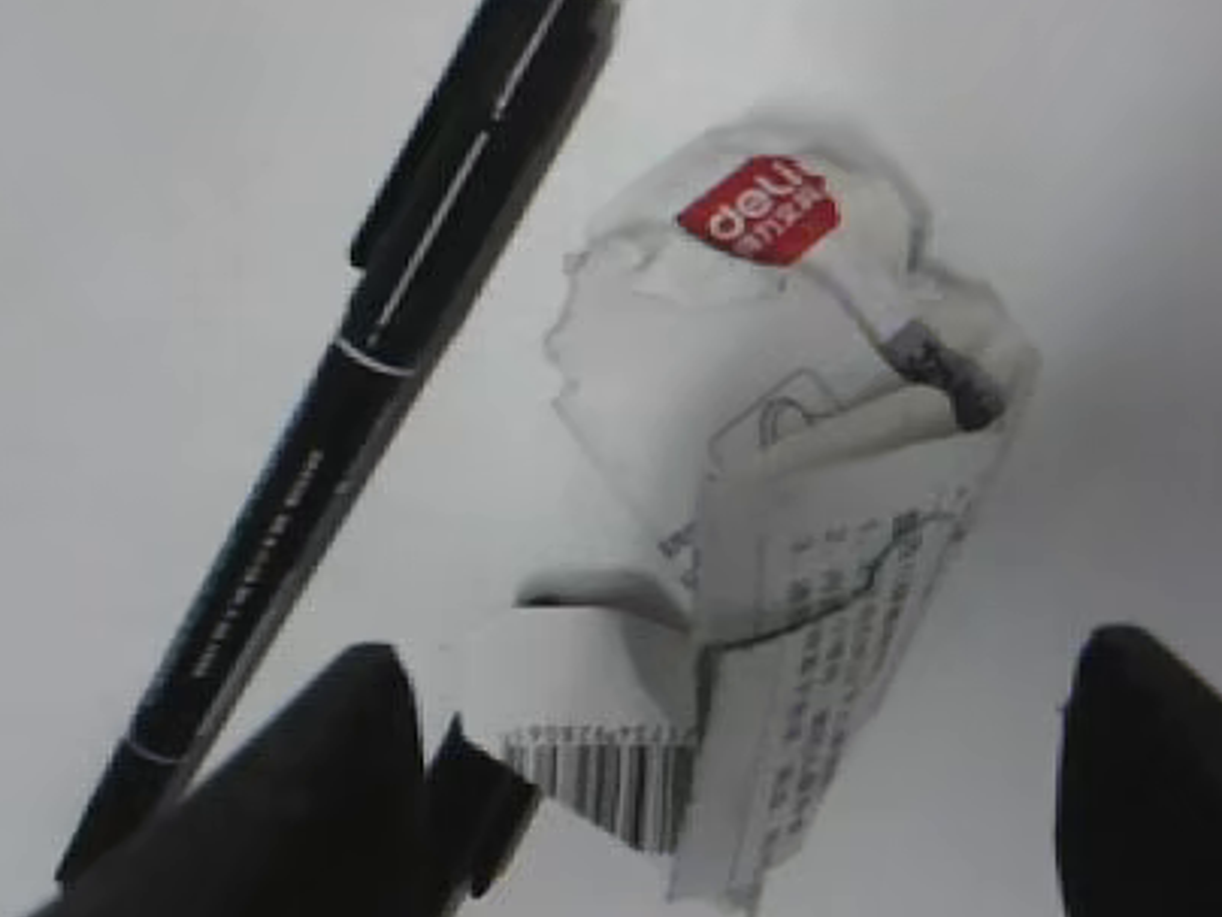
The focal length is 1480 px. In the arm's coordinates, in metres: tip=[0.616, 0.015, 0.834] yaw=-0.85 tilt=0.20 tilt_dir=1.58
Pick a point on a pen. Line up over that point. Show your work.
Pen: pixel (521, 71)
Spot straight below the gripper: (783, 607)
Gap right in the image ~ -0.032 m
Gap up in the image ~ 0.050 m
Image right, in the arm's axes = (cos(yaw), sin(yaw)) = (cos(-0.85), sin(-0.85)) = (0.660, -0.751)
Image up, in the arm's axes = (-sin(yaw), cos(yaw)) = (0.751, 0.660)
Move = gap right * image right + gap up * image up = -0.032 * (0.660, -0.751) + 0.050 * (0.751, 0.660) = (0.016, 0.057) m
Target = tip + move = (0.616, 0.015) + (0.016, 0.057) = (0.632, 0.072) m
Length of the move = sqrt(0.016**2 + 0.057**2) = 0.059 m
Already lined up (within 0.02 m)? 0.059 >= 0.02, so no
